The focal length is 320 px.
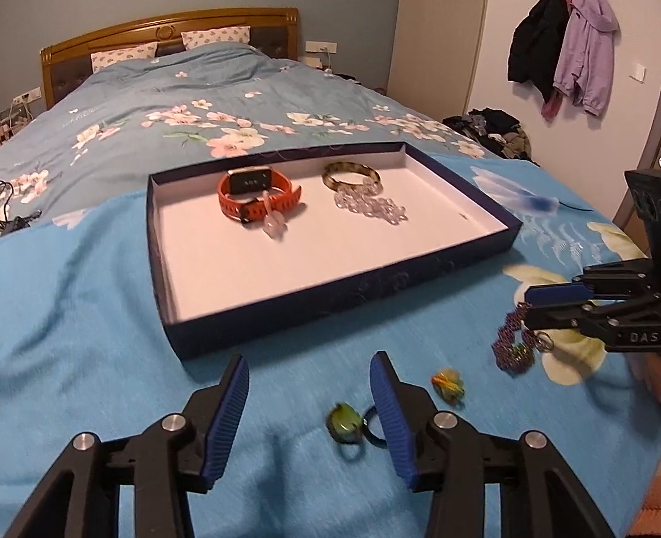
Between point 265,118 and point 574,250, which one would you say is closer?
point 574,250

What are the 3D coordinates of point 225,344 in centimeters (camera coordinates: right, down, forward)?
(-5.7, 4.1, 16.2)

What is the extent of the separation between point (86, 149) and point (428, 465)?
2.472 feet

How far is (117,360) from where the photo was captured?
14.4 centimetres

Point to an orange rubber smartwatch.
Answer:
[257, 185]

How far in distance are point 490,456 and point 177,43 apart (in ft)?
7.324

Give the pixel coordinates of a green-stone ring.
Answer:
[343,420]

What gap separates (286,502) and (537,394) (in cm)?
16.2

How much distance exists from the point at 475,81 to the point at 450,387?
2117 mm

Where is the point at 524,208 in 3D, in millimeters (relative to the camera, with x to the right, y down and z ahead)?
(251, -79, 350)

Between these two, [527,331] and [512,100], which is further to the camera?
[512,100]

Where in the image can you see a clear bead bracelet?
[370, 204]

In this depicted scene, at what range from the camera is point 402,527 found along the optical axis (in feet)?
0.340

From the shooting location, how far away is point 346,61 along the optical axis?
213.5 centimetres

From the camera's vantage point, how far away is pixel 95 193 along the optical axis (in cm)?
37.1

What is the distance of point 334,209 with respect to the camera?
28.1 centimetres

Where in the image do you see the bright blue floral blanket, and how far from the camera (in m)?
[46,319], 0.146 m

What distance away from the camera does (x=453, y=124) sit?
1610mm

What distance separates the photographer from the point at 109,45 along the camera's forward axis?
1.243 metres

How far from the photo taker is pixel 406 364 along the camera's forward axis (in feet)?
0.565

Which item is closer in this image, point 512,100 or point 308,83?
point 308,83
